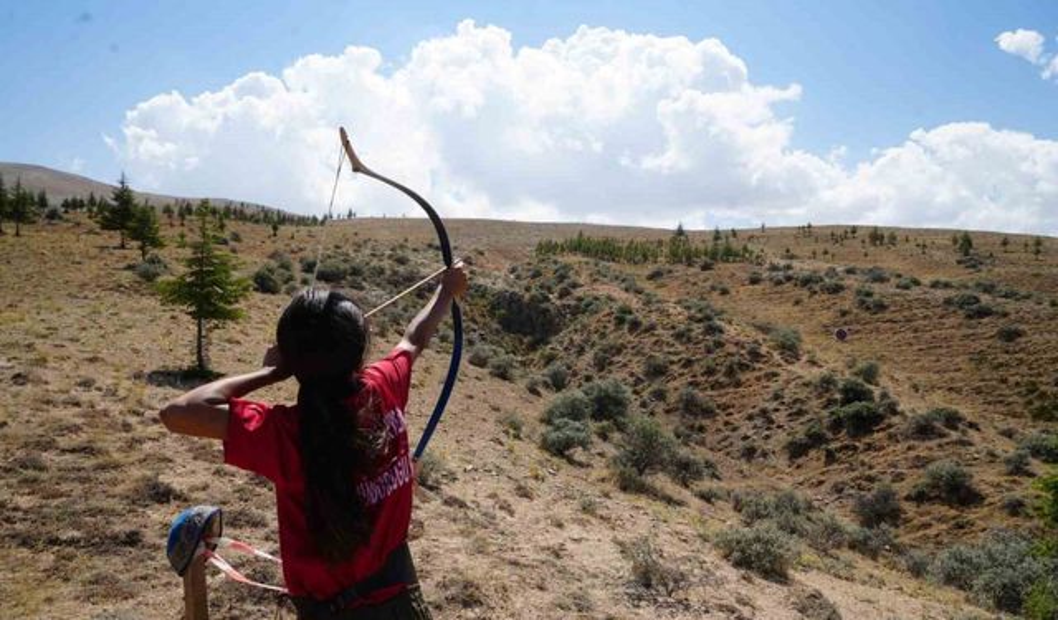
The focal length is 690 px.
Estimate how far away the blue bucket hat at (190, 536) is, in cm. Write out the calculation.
Opposite edges: (220, 508), (168, 562)
Actual span ≈ 29.2 cm
Apparent span = √((220 − 168)² + (562 − 508)²) = 75 px
Depth = focal length × actual span / apparent span = 690 × 29.2 / 75 = 268.6 cm
